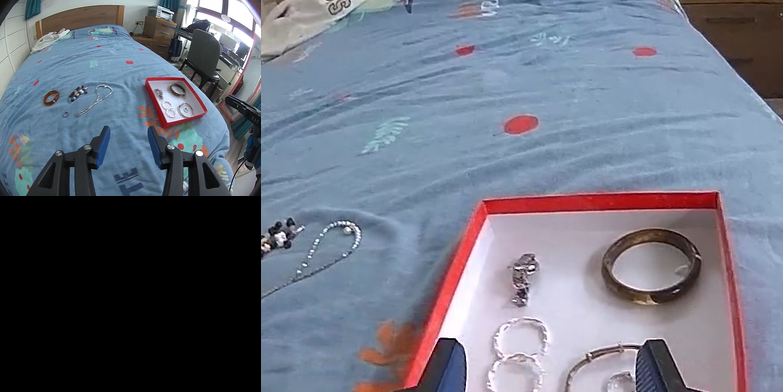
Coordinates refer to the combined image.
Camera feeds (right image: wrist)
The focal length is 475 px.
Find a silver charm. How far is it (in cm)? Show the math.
Pixel: (523, 278)
Edge pixels: (512, 304), (528, 253)
Span in pixels = √((528 − 512)² + (304 − 253)²) = 53 px
Actual span ≈ 4.5 cm
Distance = focal length × actual span / span in pixels = 475 × 4.5 / 53 = 40.3 cm
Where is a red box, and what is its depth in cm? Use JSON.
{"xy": [732, 305], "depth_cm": 28.8}
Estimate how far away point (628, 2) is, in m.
1.07
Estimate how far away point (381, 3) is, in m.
1.34
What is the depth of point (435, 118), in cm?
65.8
